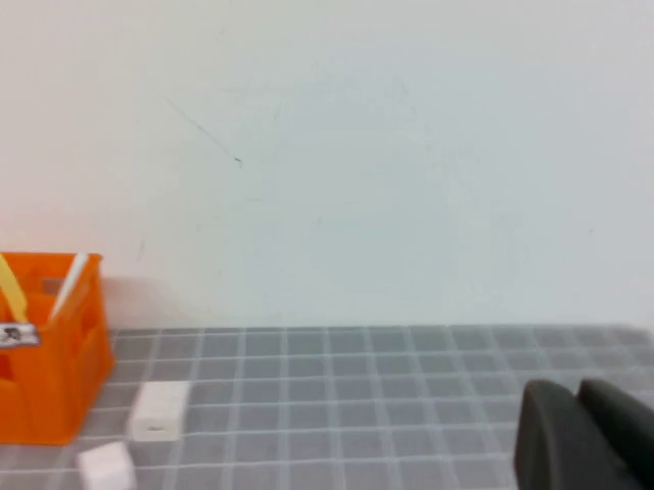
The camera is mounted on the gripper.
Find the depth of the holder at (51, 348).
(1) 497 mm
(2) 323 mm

1

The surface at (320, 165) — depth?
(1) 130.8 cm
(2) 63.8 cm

2

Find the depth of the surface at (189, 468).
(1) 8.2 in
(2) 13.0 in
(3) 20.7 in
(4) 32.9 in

3

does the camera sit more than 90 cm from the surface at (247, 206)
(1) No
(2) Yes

1

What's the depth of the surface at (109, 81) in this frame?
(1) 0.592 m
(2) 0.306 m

1

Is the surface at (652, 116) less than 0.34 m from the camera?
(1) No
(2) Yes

1

